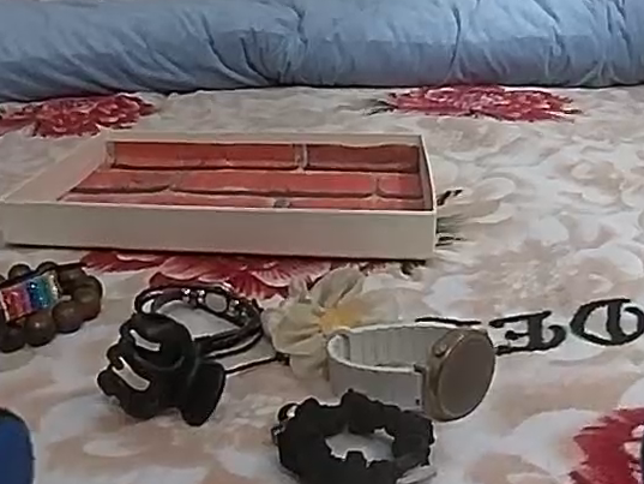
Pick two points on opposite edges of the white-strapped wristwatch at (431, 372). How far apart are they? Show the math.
Real size ≈ 7.7 cm
Edge pixels: (329, 372), (493, 372)
Apparent size = 493 − 329 = 164 px
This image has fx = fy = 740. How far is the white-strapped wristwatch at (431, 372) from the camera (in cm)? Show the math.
Depth = focal length × real size / apparent size = 740 × 7.7 / 164 = 34.7 cm
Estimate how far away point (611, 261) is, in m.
0.482
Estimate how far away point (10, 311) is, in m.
0.388
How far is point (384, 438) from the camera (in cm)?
30.3
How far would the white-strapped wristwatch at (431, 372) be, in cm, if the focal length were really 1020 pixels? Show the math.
Depth = focal length × real size / apparent size = 1020 × 7.7 / 164 = 47.9 cm
